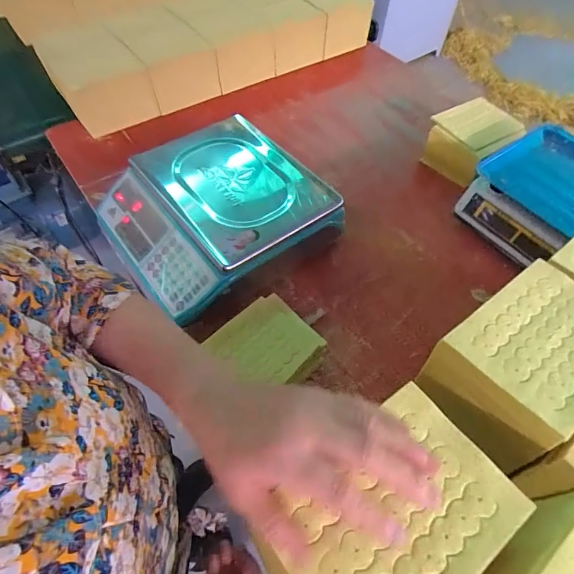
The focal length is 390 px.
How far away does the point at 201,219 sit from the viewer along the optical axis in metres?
0.571

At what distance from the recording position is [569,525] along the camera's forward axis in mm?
273

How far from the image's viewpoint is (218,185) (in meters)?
0.602

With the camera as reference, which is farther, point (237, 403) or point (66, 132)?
point (66, 132)

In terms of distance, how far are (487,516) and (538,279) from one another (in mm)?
241

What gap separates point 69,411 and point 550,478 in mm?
375

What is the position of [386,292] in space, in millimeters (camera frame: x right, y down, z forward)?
(163, 9, 635)

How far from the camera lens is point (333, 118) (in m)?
0.932

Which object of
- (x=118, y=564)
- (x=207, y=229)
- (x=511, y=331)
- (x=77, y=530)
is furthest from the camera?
(x=207, y=229)

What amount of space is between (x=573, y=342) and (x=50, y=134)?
3.119 feet

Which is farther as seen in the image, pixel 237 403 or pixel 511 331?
pixel 511 331

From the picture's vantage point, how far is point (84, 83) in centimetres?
83.7

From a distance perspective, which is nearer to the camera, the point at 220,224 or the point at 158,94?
the point at 220,224

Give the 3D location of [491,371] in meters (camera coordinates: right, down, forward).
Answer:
(0.177, 0.073, 0.336)

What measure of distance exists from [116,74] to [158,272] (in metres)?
0.525

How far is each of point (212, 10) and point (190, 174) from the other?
2.226ft

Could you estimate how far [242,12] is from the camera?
102.4cm

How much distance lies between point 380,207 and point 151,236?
41.0cm

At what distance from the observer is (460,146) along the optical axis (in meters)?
0.752

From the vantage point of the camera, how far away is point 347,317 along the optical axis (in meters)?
0.609

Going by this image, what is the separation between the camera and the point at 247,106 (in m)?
0.903

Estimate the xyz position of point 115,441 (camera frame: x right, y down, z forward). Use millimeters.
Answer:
(-123, 111, 278)

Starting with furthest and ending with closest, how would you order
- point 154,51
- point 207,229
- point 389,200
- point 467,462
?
point 154,51
point 389,200
point 207,229
point 467,462
